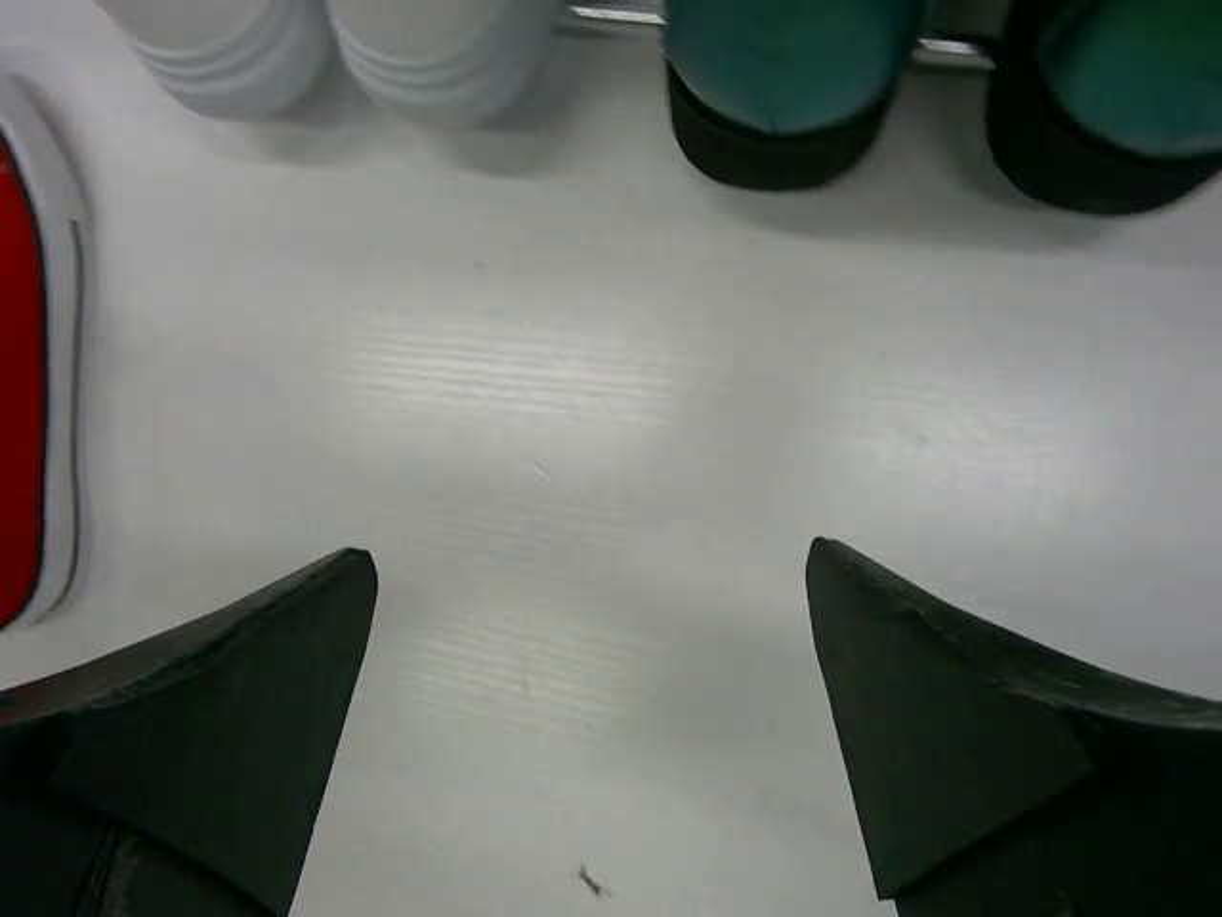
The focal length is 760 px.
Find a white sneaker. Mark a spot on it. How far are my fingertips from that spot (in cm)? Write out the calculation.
Where the fingertips would meet: at (588, 561), depth ~ 14.9 cm
White sneaker: at (443, 62), depth ~ 23.3 cm
Ahead = object depth - fingertip depth = 23.3 - 14.9 = 8.4 cm
Right of the fingertips ~ -4.8 cm
Down from the fingertips ~ -14.4 cm
Distance = sqrt(ahead**2 + right**2 + down**2) = sqrt(8.4**2 + (-4.8)**2 + (-14.4)**2) = 17.3 cm
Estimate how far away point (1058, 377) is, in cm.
26.4
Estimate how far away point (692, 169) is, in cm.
28.7
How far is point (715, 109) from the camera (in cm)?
21.2
